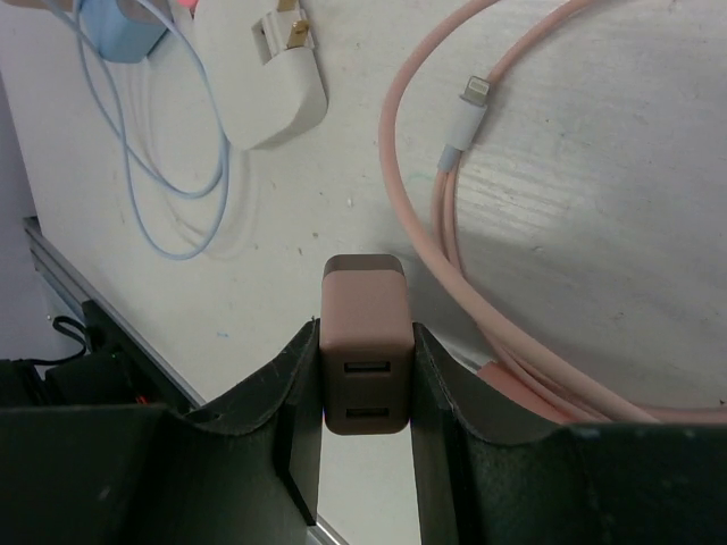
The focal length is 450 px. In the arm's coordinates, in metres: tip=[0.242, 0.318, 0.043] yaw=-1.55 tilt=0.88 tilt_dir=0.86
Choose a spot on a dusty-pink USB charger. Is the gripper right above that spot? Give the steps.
Dusty-pink USB charger: pixel (364, 341)
Spot straight below the gripper: (425, 305)
Gap right in the image: about 0.017 m, after correcting for the viewing angle (in raw pixels, the point is left of the landing spot)
Gap up in the image: about 0.011 m, after correcting for the viewing angle (in raw pixels, the point is below the landing spot)
Image right, in the arm's axes = (cos(yaw), sin(yaw)) = (cos(-1.55), sin(-1.55)) = (0.021, -1.000)
Image up, in the arm's axes = (-sin(yaw), cos(yaw)) = (1.000, 0.021)
Move = gap right * image right + gap up * image up = 0.017 * (0.021, -1.000) + 0.011 * (1.000, 0.021) = (0.011, -0.017) m
Goal = tip + move = (0.242, 0.318) + (0.011, -0.017) = (0.253, 0.301) m
Distance to move = sqrt(0.011^2 + (-0.017)^2) = 0.02025 m
Lined up (within 0.02 m)? 0.02025 >= 0.02, so no
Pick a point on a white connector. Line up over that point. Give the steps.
White connector: pixel (464, 125)
Spot straight below the gripper: (425, 305)
Gap right in the image: about 0.015 m
Gap up in the image: about 0.066 m
Image right, in the arm's axes = (cos(yaw), sin(yaw)) = (cos(-1.55), sin(-1.55)) = (0.021, -1.000)
Image up, in the arm's axes = (-sin(yaw), cos(yaw)) = (1.000, 0.021)
Move = gap right * image right + gap up * image up = 0.015 * (0.021, -1.000) + 0.066 * (1.000, 0.021) = (0.066, -0.014) m
Goal = tip + move = (0.242, 0.318) + (0.066, -0.014) = (0.308, 0.304) m
Distance to move = sqrt(0.066^2 + (-0.014)^2) = 0.067 m
Lined up before moving (within 0.02 m)? 0.067 >= 0.02, so no
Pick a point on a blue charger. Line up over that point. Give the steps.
Blue charger: pixel (119, 28)
Spot straight below the gripper: (425, 305)
Gap right in the image: about -0.168 m
Gap up in the image: about 0.112 m
Image right, in the arm's axes = (cos(yaw), sin(yaw)) = (cos(-1.55), sin(-1.55)) = (0.021, -1.000)
Image up, in the arm's axes = (-sin(yaw), cos(yaw)) = (1.000, 0.021)
Move = gap right * image right + gap up * image up = -0.168 * (0.021, -1.000) + 0.112 * (1.000, 0.021) = (0.108, 0.170) m
Goal = tip + move = (0.242, 0.318) + (0.108, 0.170) = (0.350, 0.488) m
Distance to move = sqrt(0.108^2 + 0.170^2) = 0.201 m
Lined up before moving (within 0.02 m)? 0.201 >= 0.02, so no
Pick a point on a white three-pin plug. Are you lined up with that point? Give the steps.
White three-pin plug: pixel (266, 80)
Spot straight below the gripper: (425, 305)
Gap right in the image: about -0.065 m
Gap up in the image: about 0.082 m
Image right, in the arm's axes = (cos(yaw), sin(yaw)) = (cos(-1.55), sin(-1.55)) = (0.021, -1.000)
Image up, in the arm's axes = (-sin(yaw), cos(yaw)) = (1.000, 0.021)
Move = gap right * image right + gap up * image up = -0.065 * (0.021, -1.000) + 0.082 * (1.000, 0.021) = (0.081, 0.067) m
Goal = tip + move = (0.242, 0.318) + (0.081, 0.067) = (0.323, 0.385) m
Distance to move = sqrt(0.081^2 + 0.067^2) = 0.105 m
Lined up (within 0.02 m)? 0.105 >= 0.02, so no
